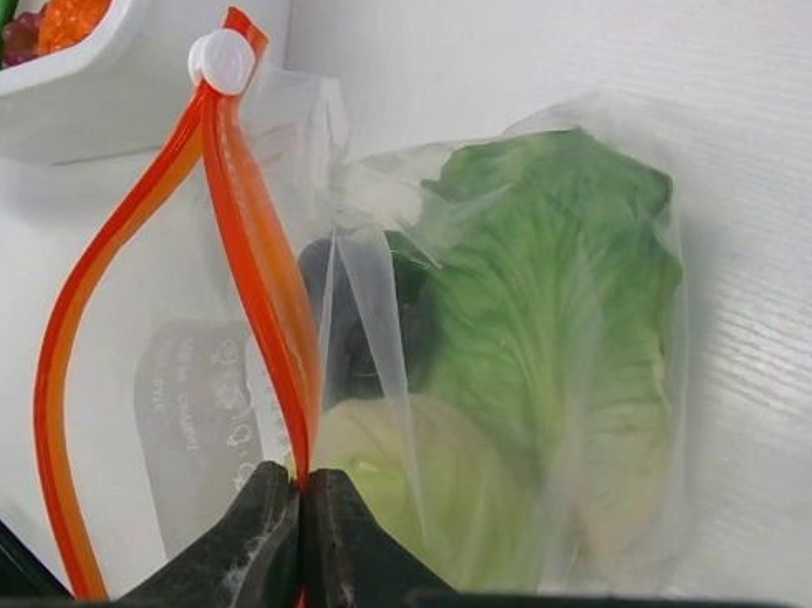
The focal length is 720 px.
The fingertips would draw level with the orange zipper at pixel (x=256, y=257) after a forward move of 0.033 m.
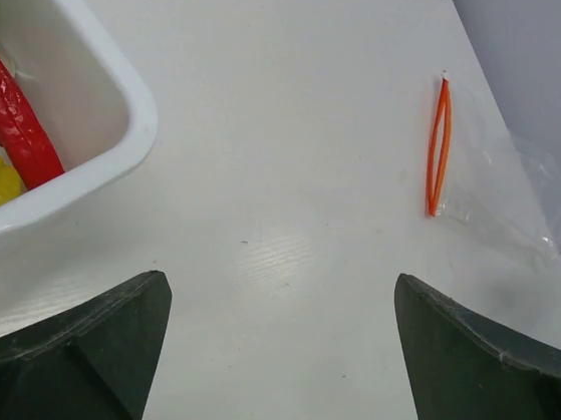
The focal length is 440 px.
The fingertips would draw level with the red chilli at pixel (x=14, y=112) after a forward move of 0.174 m.
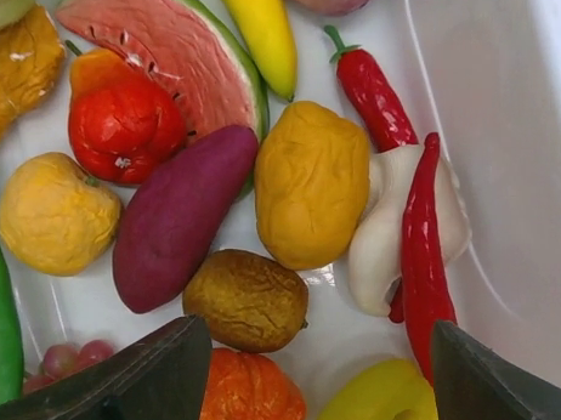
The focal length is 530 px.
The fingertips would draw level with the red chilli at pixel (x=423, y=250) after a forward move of 0.093 m.
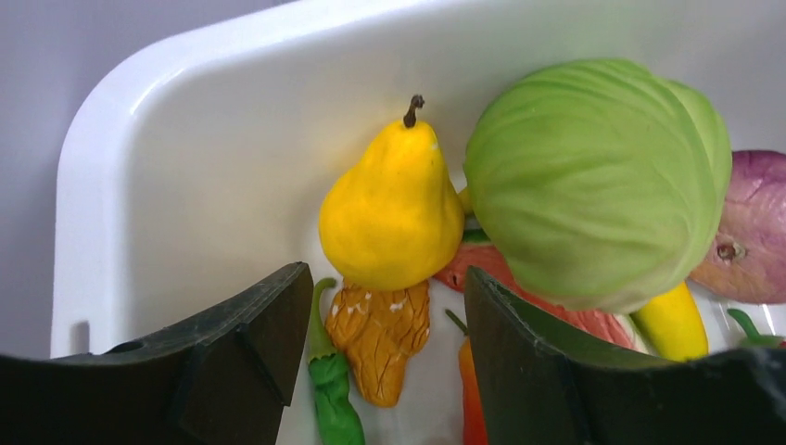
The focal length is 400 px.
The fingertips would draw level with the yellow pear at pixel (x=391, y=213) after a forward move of 0.036 m.
